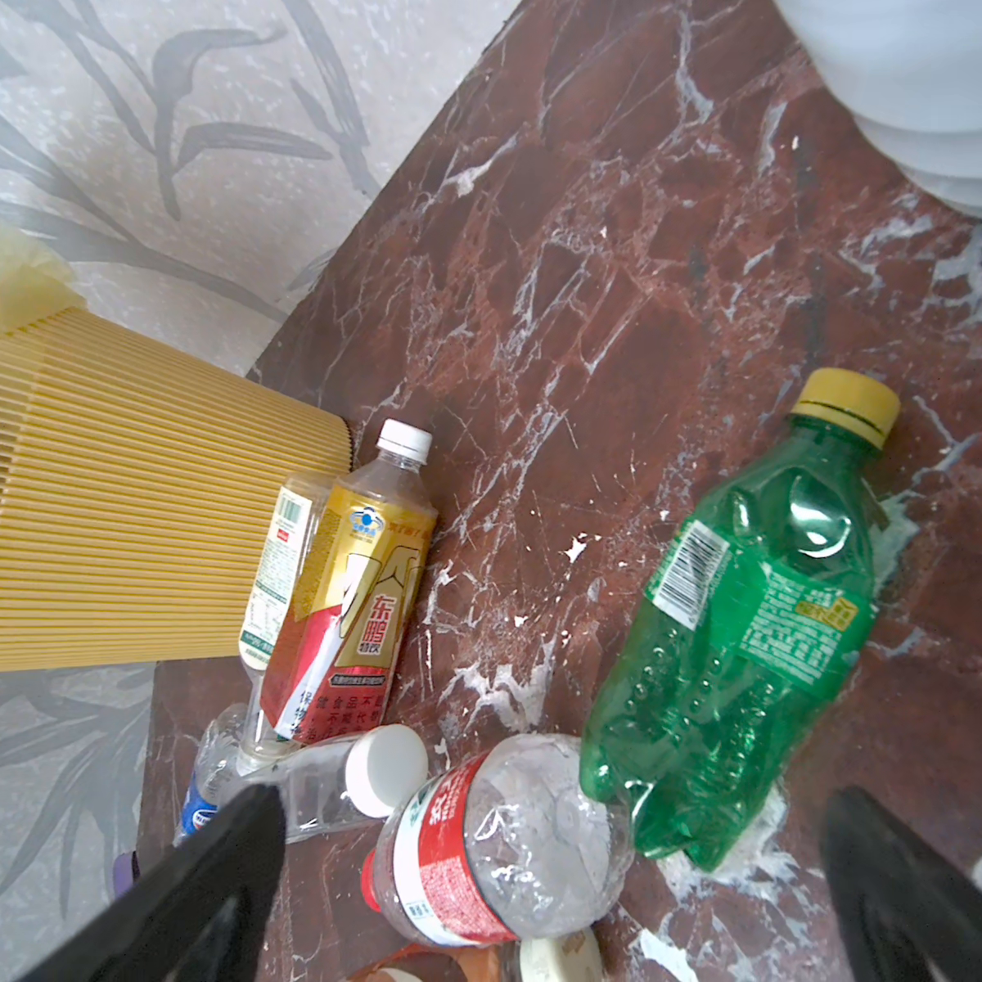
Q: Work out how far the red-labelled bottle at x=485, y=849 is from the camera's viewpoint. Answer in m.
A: roughly 0.181 meters
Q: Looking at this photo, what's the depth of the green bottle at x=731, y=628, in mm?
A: roughly 187 millimeters
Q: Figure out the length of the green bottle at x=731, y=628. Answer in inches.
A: roughly 6.2 inches
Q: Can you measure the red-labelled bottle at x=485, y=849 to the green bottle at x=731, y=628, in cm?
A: roughly 10.6 centimeters
